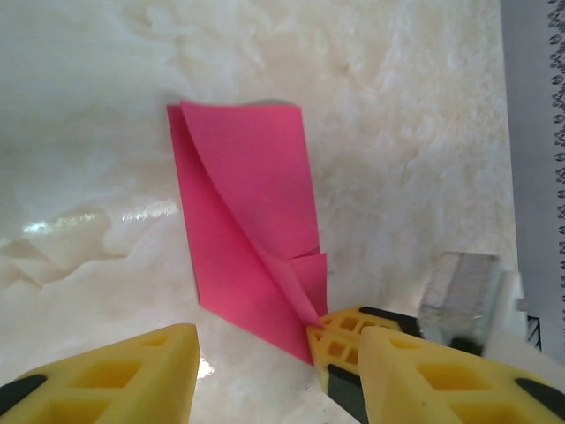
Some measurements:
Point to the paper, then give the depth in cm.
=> (243, 203), 19.8 centimeters
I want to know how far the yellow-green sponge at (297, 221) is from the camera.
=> No yellow-green sponge in view, so I can't say.
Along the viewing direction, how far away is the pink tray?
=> I can't spot any pink tray.
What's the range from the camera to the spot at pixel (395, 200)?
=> Roughly 30.6 centimeters.
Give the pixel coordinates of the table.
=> (424, 132)
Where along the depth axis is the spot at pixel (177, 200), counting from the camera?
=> 17.3 centimeters.
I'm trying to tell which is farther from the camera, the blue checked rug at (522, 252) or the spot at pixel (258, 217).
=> This image doesn't seem to have a blue checked rug in it.
